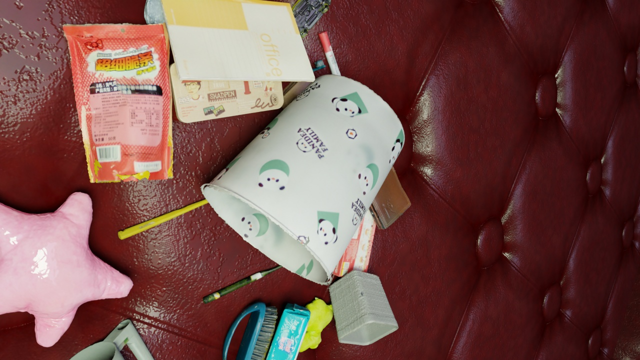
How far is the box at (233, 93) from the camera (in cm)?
69.5
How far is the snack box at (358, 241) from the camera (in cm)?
93.2
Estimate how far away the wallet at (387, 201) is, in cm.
93.9
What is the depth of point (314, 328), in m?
0.86
